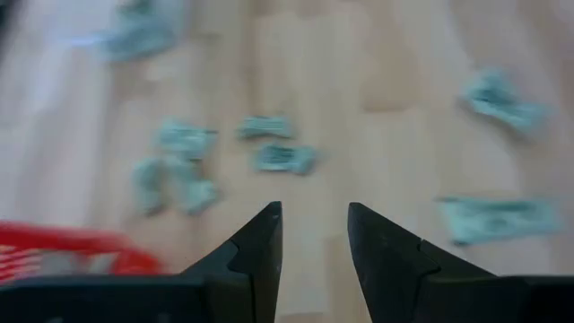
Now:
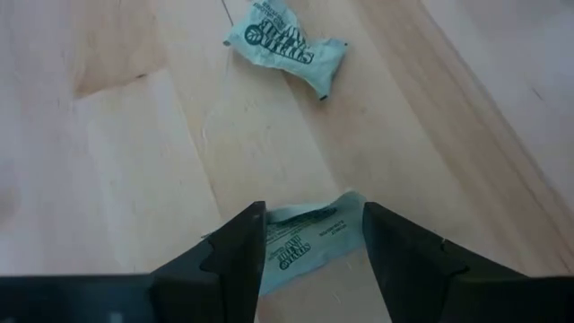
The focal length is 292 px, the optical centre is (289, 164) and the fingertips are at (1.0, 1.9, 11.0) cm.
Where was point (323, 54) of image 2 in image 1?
[528, 112]
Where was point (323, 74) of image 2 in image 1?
[527, 124]
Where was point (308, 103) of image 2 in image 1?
[509, 140]
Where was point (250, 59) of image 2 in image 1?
[474, 108]
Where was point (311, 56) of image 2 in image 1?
[519, 112]
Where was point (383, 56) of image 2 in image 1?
out of view
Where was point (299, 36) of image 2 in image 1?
[510, 99]
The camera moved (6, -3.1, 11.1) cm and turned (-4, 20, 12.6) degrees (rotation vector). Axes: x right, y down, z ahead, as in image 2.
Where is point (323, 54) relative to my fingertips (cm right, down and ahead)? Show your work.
In image 1: (528, 112)
Lens distortion: too large to triangulate
Depth by eye: about 12.2 cm
Right of the camera = (x - centre x) * depth / focal length = (323 - 289) * 12.2 / 292 = 1.4 cm
Down from the camera = (y - centre y) * depth / focal length = (54 - 164) * 12.2 / 292 = -4.6 cm
From the fingertips = (right, down, depth) - fingertips = (1.4, -4.6, 12.2) - (1.0, 1.9, 11.0) = (0.4, -6.5, 1.2) cm
Between the fingers? no
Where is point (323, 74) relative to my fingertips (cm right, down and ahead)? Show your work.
In image 1: (527, 124)
Lens distortion: too large to triangulate
Depth by eye: about 11.9 cm
Right of the camera = (x - centre x) * depth / focal length = (323 - 289) * 11.9 / 292 = 1.4 cm
Down from the camera = (y - centre y) * depth / focal length = (74 - 164) * 11.9 / 292 = -3.7 cm
From the fingertips = (right, down, depth) - fingertips = (1.4, -3.7, 11.9) - (1.0, 1.9, 11.0) = (0.4, -5.6, 0.9) cm
Between the fingers? no
